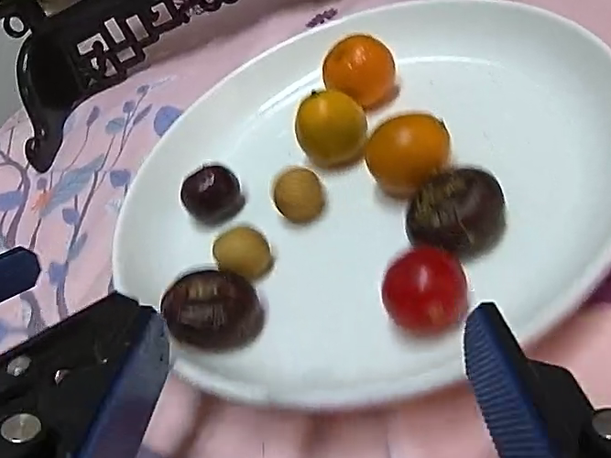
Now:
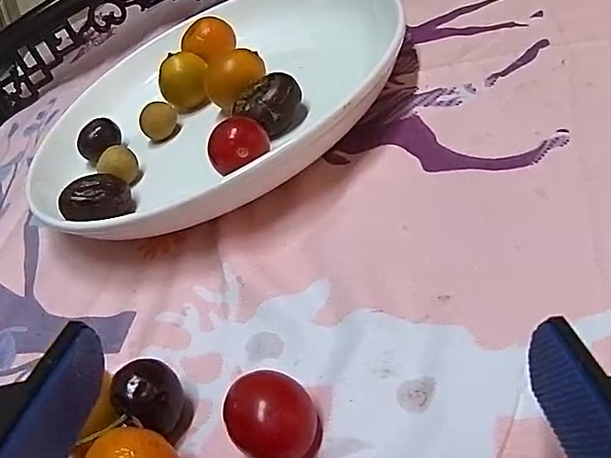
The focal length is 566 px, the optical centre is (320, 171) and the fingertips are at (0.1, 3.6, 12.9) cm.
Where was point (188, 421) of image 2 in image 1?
out of view
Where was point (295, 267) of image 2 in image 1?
out of view
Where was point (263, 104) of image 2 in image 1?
[457, 221]
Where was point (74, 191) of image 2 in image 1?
[183, 303]
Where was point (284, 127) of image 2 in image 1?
[479, 250]
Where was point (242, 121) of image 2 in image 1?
[434, 256]
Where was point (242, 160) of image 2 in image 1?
[433, 323]
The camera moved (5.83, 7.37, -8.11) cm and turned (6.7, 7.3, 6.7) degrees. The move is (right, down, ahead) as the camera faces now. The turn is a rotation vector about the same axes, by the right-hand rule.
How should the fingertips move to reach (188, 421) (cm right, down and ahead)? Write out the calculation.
Match in image 1: out of view, so can't triangulate
Depth ≈ 19.5 cm
Right of the camera ≈ -5.0 cm
Down from the camera ≈ 9.5 cm
From the fingertips = (right, down, depth) - fingertips = (-5.0, 9.5, 19.5) - (0.1, 3.6, 12.9) = (-5.1, 5.9, 6.6) cm
Would the fingertips close on that exact spot? no
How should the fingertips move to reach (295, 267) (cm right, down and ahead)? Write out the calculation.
Match in image 1: out of view, so can't triangulate
Depth ≈ 23.6 cm
Right of the camera = (x - centre x) · depth / focal length = (295 - 320) · 23.6 / 566 = -1.0 cm
Down from the camera = (y - centre y) · depth / focal length = (267 - 171) · 23.6 / 566 = 4.0 cm
From the fingertips = (right, down, depth) - fingertips = (-1.0, 4.0, 23.6) - (0.1, 3.6, 12.9) = (-1.1, 0.4, 10.7) cm
Would the fingertips close on that exact spot? no
